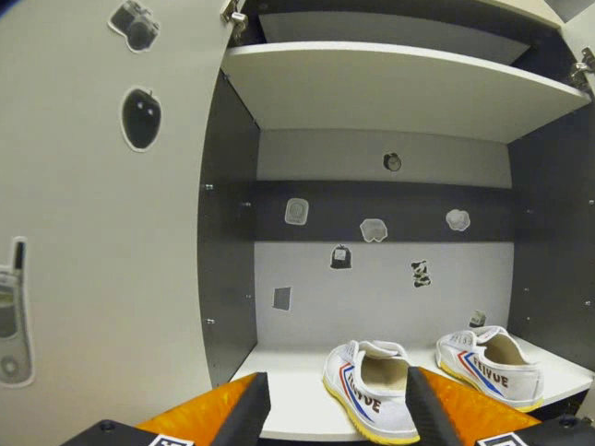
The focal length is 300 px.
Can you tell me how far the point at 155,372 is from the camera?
6.27 inches

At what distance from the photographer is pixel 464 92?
1.100 ft

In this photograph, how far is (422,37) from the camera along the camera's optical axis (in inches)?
15.96

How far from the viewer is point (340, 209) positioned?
522 millimetres

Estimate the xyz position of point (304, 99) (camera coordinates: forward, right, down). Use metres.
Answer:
(0.419, 0.006, -0.217)

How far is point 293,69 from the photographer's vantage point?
33.6 cm

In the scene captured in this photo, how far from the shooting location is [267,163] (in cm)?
53.8

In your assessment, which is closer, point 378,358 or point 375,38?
point 378,358

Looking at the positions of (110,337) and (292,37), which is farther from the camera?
(292,37)

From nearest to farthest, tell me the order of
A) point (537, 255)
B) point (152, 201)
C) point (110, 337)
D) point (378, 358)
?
point (110, 337), point (152, 201), point (378, 358), point (537, 255)

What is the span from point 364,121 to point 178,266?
42.2cm

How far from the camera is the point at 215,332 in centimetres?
32.6

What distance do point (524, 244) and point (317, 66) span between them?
507mm

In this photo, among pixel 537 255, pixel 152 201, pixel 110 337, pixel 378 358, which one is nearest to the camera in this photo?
pixel 110 337

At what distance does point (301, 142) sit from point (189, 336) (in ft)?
1.41

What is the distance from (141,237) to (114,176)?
0.159ft

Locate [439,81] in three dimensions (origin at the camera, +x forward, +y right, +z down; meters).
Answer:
(0.322, 0.182, -0.222)

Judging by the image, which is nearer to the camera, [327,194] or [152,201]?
[152,201]

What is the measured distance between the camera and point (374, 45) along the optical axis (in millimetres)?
284

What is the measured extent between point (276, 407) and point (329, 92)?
0.48 metres

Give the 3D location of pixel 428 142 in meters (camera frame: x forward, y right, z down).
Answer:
(0.509, 0.246, -0.181)

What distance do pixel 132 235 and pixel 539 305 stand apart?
0.59 metres

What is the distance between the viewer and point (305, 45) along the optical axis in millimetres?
292
